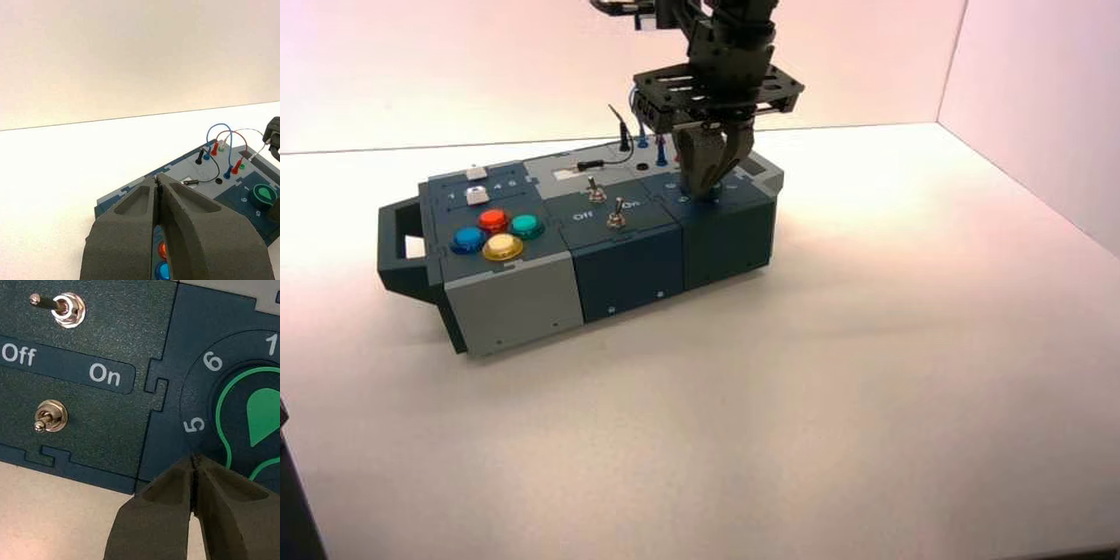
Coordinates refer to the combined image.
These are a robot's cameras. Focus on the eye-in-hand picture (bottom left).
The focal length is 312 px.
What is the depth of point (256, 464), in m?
0.14
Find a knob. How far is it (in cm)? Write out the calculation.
Pixel: (268, 416)
Endpoints: (253, 368), (277, 462)
Size in the image = √((277 − 253)² + (462 − 368)²) = 97 px
Real size ≈ 4.1 cm
Depth = focal length × real size ÷ size in the image = 312 × 4.1 ÷ 97 = 13.2 cm
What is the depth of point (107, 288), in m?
0.15
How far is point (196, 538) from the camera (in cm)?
22.6
